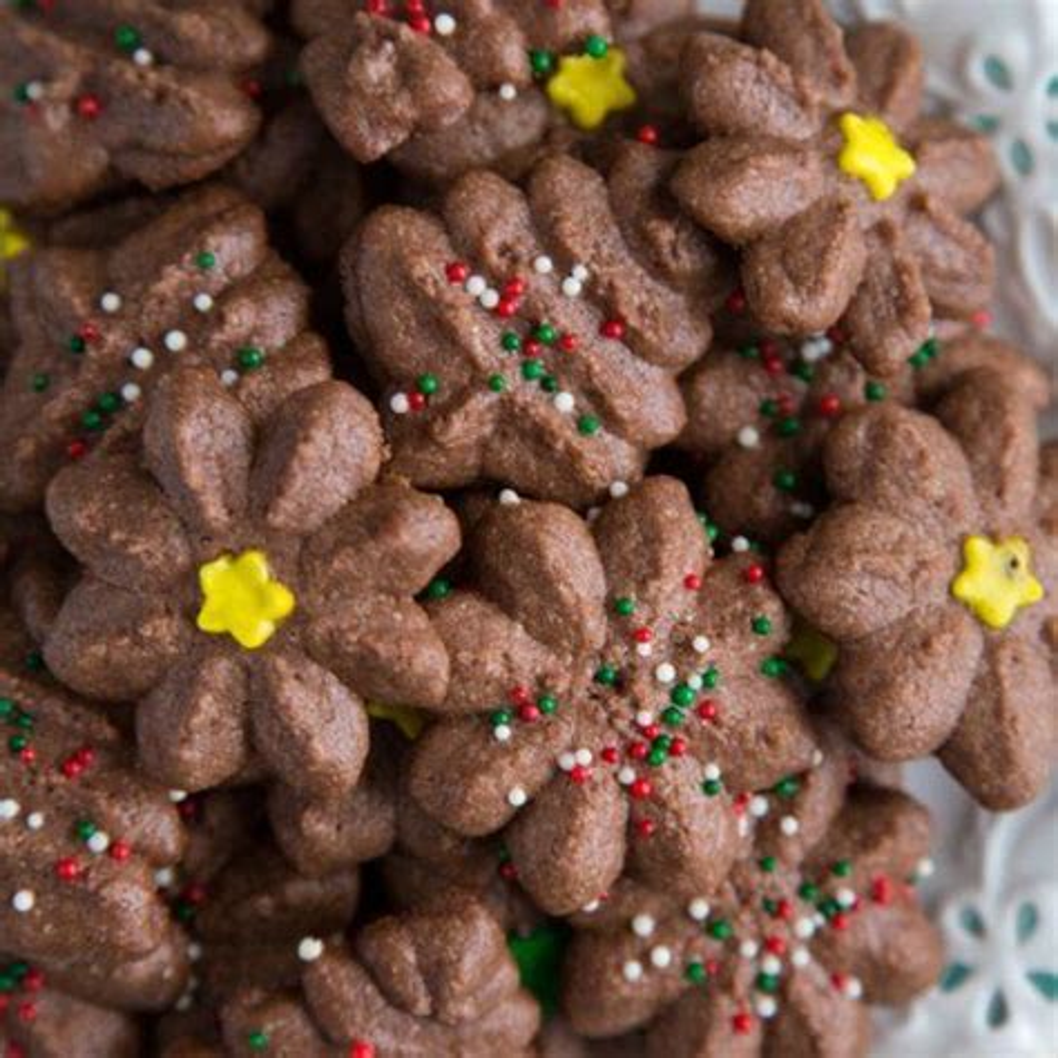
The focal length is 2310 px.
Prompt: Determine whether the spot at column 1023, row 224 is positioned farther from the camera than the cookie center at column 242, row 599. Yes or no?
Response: Yes.

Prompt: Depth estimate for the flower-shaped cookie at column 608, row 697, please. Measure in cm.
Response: Roughly 22.3 centimetres from the viewpoint.

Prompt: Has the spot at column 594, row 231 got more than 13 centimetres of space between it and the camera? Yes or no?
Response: Yes.

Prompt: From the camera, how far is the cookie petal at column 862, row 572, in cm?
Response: Close to 22.5 centimetres.

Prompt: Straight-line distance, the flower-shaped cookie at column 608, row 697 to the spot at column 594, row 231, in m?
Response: I'd say 0.045 metres.

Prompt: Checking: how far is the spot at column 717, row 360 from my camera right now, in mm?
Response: I'd say 238 millimetres.

